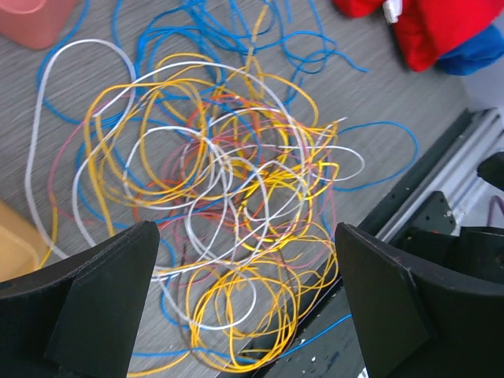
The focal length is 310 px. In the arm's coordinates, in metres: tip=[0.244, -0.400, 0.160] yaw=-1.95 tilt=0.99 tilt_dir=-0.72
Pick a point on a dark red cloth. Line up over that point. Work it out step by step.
Dark red cloth: at (431, 27)
Spot straight below the gripper: (176, 216)
Offset right in the picture ~ 0.285 m
Offset up in the picture ~ 0.216 m
Picture right, in the arm's axes = (cos(yaw), sin(yaw)) = (cos(-1.95), sin(-1.95)) = (-0.370, -0.929)
Picture up, in the arm's axes = (-sin(yaw), cos(yaw)) = (0.929, -0.370)
Move = offset right * picture right + offset up * picture up = 0.285 * (-0.370, -0.929) + 0.216 * (0.929, -0.370) = (0.095, -0.345) m
New position = tip + move = (0.244, -0.400) + (0.095, -0.345) = (0.339, -0.745) m
Distance to move = sqrt(0.095**2 + (-0.345)**2) = 0.358 m
Lined up already (within 0.02 m)? 0.358 >= 0.02, so no
